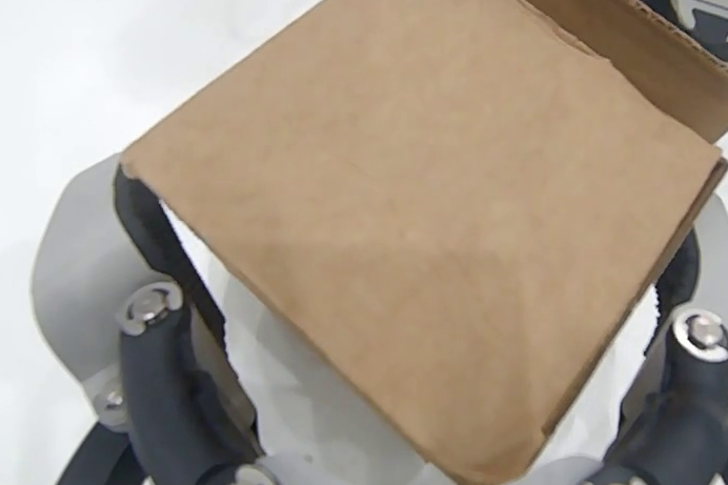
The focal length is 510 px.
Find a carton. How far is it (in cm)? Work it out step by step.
Position in the image: (423, 113)
Edge pixels: (319, 3), (634, 306)
Apparent size = √((634 - 319)² + (306 - 3)²) = 437 px
Actual size ≈ 8.5 cm
Distance from the camera = focal length · actual size / apparent size = 510 · 8.5 / 437 = 9.9 cm
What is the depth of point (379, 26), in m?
0.103
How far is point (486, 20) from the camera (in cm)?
10.8
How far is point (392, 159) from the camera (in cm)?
9.0
